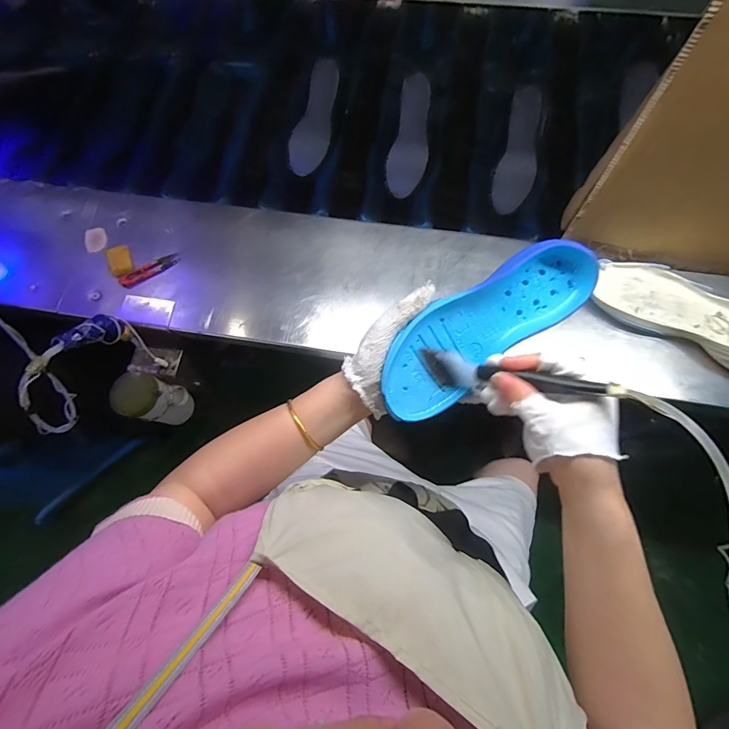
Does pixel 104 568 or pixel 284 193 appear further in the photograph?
pixel 284 193

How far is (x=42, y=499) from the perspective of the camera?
46.59 inches

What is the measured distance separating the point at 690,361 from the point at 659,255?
0.166 meters

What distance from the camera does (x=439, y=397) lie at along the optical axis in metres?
0.380

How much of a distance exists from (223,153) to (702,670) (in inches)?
68.30

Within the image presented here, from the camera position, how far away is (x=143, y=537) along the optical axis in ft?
0.914

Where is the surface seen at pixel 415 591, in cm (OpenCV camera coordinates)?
(3.2, 14.1, 24.6)

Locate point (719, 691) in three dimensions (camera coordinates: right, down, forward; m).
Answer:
(0.924, 0.851, 1.030)

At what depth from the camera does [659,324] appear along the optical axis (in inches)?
22.80

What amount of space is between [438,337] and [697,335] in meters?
0.458

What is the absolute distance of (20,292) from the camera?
686 millimetres

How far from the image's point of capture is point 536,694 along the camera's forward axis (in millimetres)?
228

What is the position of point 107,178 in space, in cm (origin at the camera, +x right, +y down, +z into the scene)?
(-51.1, -37.0, 78.9)

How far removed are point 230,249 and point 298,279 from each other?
0.136m

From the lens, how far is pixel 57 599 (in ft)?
0.680

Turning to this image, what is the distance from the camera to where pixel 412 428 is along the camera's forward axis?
1.045m

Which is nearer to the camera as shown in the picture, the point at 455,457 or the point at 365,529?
the point at 365,529

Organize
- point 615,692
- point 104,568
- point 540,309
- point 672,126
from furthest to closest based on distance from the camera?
point 672,126, point 540,309, point 615,692, point 104,568

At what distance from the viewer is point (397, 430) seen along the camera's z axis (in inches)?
41.34

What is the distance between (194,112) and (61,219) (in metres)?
0.356

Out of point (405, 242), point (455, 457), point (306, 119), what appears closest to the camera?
point (405, 242)

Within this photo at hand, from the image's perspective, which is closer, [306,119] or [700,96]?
[700,96]

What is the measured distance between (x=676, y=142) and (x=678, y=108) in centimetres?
4.3
